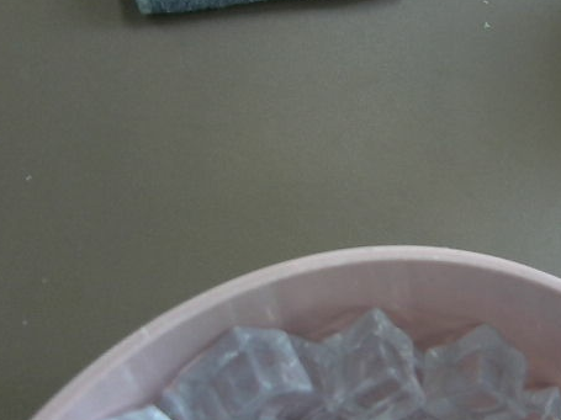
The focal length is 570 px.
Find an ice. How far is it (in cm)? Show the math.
Location: (375, 391)
Edge pixels: (328, 393), (413, 351)
Size in the image = sqrt((413 - 328)**2 + (393 - 351)**2) = 95 px
Real size ~ 2.5 cm
Depth = focal length * real size / size in the image = 570 * 2.5 / 95 = 15.0 cm
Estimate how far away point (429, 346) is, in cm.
15.8
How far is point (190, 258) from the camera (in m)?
0.219
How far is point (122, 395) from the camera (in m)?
0.124
